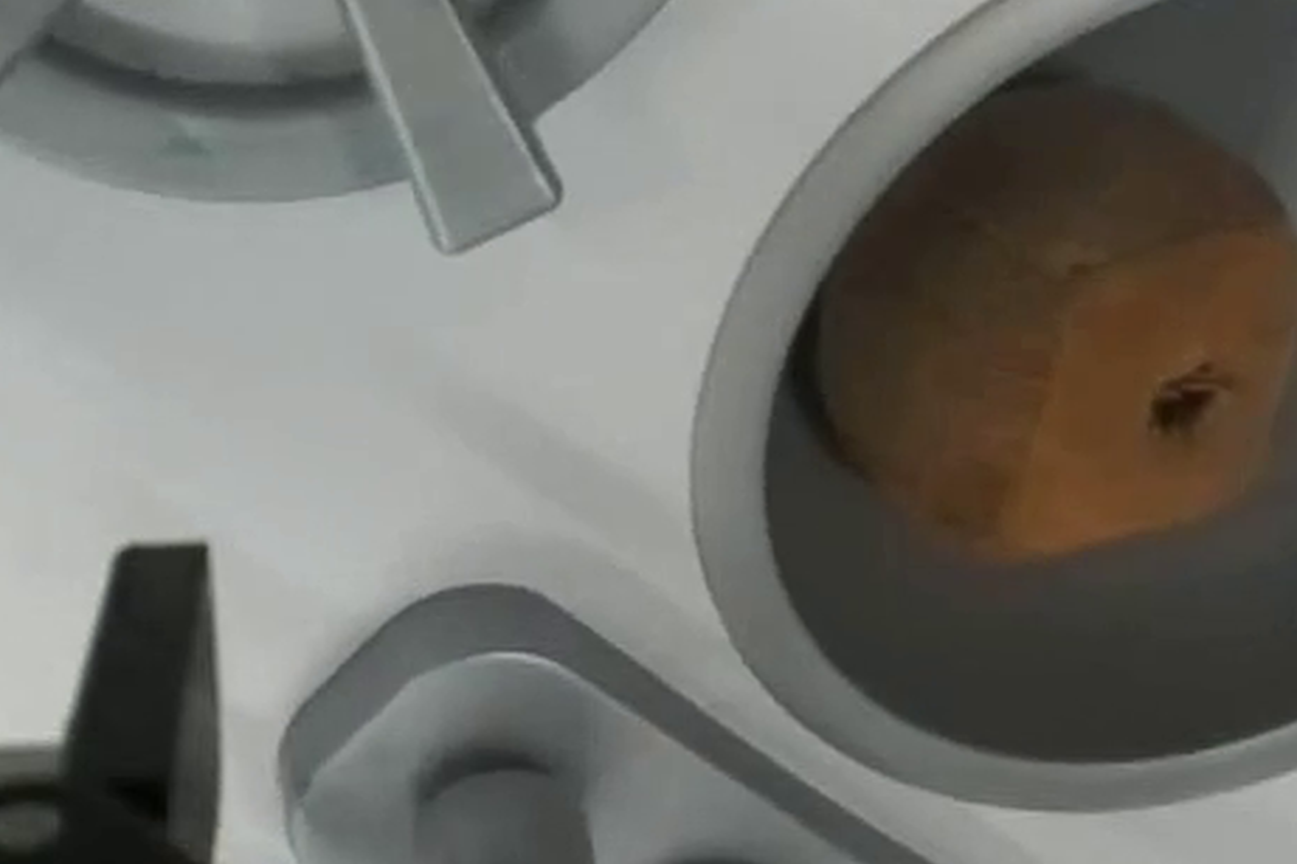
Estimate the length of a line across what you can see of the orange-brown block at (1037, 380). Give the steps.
Actual span ≈ 8.1 cm
Edge pixels: (930, 535), (1207, 135)
Span in the image = √((1207 − 930)² + (535 − 135)²) = 487 px
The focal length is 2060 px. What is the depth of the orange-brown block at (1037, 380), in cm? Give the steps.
Distance = focal length × actual span ÷ span in the image = 2060 × 8.1 ÷ 487 = 34.3 cm
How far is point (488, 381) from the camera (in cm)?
32.8
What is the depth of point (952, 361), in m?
0.342
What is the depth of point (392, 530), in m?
0.341
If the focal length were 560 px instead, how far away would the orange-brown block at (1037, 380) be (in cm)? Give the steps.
Distance = focal length × actual span ÷ span in the image = 560 × 8.1 ÷ 487 = 9.3 cm
